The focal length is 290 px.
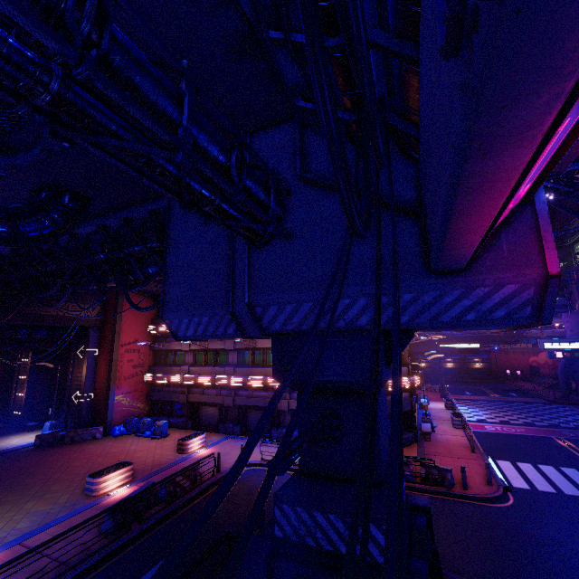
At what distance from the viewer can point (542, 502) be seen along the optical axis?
13.3 m

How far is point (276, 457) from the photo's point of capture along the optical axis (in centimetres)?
125

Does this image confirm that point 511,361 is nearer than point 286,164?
No

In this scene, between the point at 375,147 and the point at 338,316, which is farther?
the point at 338,316

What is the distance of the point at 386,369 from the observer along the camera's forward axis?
22.5 ft

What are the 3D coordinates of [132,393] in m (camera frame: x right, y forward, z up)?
(-14.59, 26.91, -9.63)

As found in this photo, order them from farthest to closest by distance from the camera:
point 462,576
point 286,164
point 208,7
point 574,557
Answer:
point 574,557 → point 462,576 → point 286,164 → point 208,7

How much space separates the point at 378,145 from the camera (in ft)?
11.5

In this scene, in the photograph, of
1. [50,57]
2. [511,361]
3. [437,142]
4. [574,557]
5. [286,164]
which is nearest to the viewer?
[437,142]

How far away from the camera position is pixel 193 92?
394 cm

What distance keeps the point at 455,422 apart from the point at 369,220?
1066 inches

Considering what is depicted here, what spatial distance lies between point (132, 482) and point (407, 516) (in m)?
14.9

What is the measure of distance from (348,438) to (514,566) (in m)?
8.74

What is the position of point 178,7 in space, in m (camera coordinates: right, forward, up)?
(-1.86, 4.87, 4.74)

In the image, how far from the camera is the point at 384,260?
580 centimetres

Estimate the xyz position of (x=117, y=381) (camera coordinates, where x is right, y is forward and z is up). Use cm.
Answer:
(-1527, 2566, -814)

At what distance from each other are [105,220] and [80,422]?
21421mm

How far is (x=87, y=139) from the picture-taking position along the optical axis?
10.8 feet

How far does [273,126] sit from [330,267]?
418 cm

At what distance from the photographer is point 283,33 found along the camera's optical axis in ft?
14.3

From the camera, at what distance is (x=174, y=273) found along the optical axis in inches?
394

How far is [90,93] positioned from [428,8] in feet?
12.6

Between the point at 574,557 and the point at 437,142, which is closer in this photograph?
the point at 437,142
